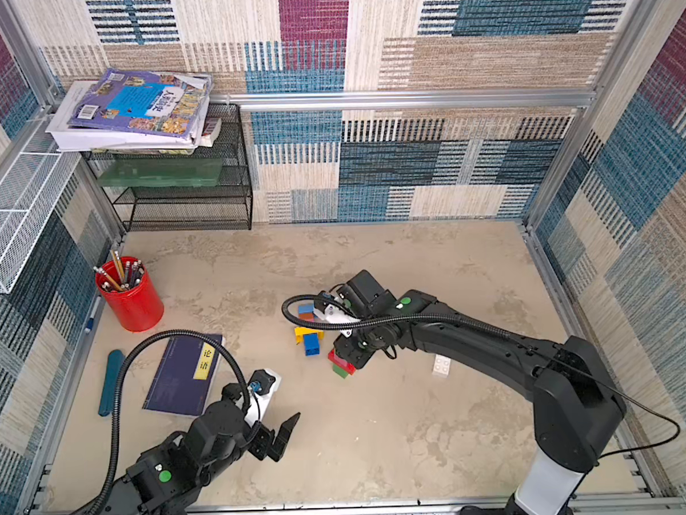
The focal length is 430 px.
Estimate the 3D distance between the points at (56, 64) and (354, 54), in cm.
61.6
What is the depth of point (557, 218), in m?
1.16
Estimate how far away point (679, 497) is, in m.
0.80
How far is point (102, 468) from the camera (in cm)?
56.1
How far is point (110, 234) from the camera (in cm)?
123.7
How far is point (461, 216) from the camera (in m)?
1.27
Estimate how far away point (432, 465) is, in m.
0.83
